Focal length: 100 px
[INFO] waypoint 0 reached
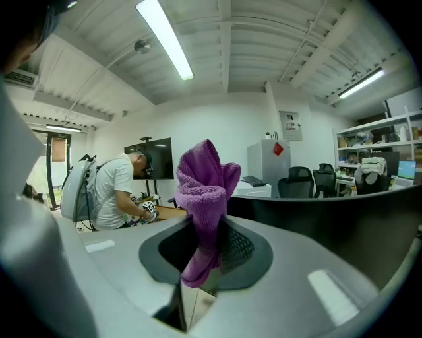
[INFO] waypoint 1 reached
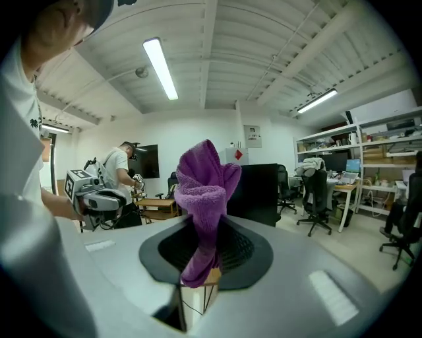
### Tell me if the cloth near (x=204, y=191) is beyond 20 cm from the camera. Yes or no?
No

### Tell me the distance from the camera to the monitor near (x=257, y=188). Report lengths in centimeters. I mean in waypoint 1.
About 47 cm

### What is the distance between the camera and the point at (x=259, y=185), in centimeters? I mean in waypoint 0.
About 75 cm

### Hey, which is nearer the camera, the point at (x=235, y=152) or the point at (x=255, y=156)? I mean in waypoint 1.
The point at (x=235, y=152)

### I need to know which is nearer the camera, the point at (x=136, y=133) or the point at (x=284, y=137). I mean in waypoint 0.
The point at (x=284, y=137)

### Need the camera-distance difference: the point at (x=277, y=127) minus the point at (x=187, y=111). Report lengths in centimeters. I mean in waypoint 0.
About -31 cm

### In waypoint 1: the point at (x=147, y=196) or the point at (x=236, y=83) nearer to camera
The point at (x=236, y=83)

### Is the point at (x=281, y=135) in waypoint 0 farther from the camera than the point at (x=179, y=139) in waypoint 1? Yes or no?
No

